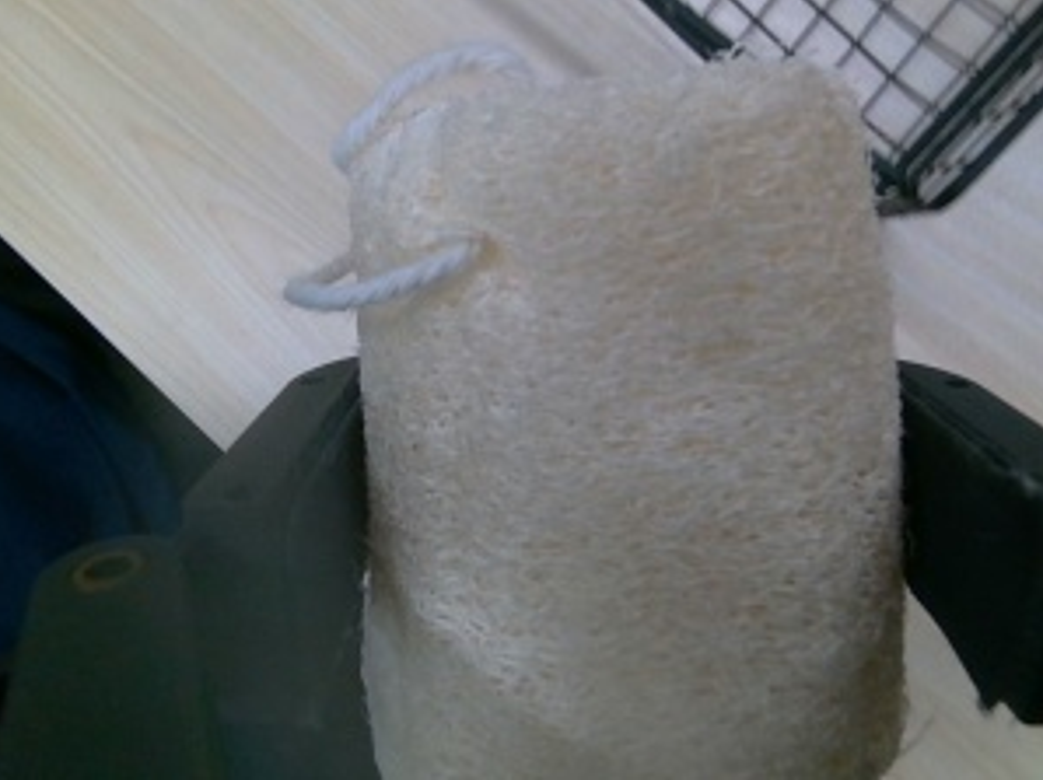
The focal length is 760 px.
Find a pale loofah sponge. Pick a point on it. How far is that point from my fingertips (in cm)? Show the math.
Where the fingertips would meet: at (615, 404), depth ≈ 11.2 cm
Pale loofah sponge: at (635, 603), depth ≈ 7.3 cm
Ahead = object depth - fingertip depth = 7.3 - 11.2 = -3.9 cm
Right of the fingertips ≈ -0.1 cm
Down from the fingertips ≈ 1.7 cm
Straight-line distance = √(ahead² + right² + down²) = √((-3.9)² + (-0.1)² + 1.7²) = 4.3 cm
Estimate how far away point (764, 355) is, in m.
0.071
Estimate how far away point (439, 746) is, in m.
0.079
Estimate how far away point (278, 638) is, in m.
0.068
